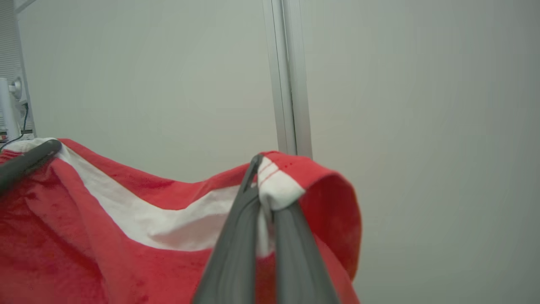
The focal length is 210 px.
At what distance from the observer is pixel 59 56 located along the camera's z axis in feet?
1.66

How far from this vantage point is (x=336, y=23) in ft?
1.24

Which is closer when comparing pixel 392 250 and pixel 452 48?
pixel 452 48

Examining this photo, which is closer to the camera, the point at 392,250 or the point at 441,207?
the point at 441,207

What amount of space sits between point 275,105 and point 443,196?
0.35 m

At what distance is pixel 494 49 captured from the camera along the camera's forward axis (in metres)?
0.30

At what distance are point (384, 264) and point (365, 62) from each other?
1.272 feet

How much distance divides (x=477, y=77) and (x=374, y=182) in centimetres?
23.7

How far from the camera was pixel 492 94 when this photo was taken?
1.027ft

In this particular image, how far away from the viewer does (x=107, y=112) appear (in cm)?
57.6

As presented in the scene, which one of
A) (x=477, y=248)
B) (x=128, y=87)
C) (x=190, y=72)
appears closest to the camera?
(x=477, y=248)

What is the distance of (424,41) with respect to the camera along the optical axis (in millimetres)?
338

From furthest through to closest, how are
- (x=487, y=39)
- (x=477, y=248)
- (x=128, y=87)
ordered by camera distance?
(x=128, y=87) → (x=477, y=248) → (x=487, y=39)

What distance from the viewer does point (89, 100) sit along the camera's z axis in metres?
0.56

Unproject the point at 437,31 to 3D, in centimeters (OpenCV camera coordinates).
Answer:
(28.0, -19.7, 33.1)

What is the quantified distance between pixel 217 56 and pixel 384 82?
347mm

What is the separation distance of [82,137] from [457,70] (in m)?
0.93

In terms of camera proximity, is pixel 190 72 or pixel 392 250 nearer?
pixel 392 250

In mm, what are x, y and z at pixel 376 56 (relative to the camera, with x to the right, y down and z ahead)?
(191, -166, 363)

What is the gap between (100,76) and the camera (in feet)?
1.84

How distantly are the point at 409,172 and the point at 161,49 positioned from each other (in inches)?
23.91

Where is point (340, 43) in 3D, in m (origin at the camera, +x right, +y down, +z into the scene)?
(0.131, -0.197, 0.380)

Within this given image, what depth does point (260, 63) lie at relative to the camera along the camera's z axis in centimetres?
43.1
